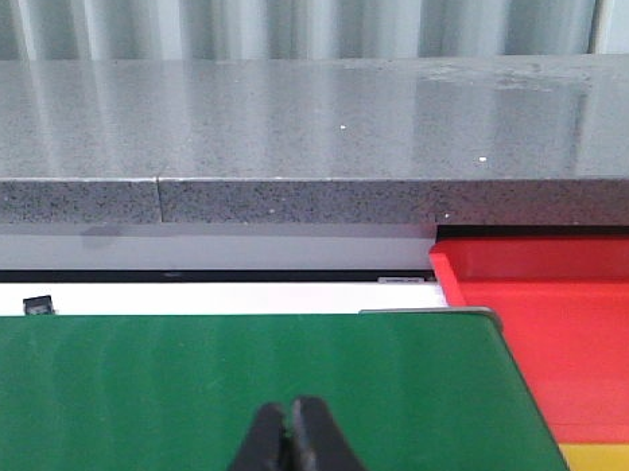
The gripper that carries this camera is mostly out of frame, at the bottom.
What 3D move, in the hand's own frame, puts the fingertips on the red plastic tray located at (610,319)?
0.234 metres to the right, 0.135 metres down, 0.351 metres forward
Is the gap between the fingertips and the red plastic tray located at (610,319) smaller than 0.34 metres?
nope
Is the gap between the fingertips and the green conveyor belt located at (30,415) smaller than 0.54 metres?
yep
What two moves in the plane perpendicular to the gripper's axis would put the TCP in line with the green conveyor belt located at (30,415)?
0.120 metres to the left, 0.097 metres down
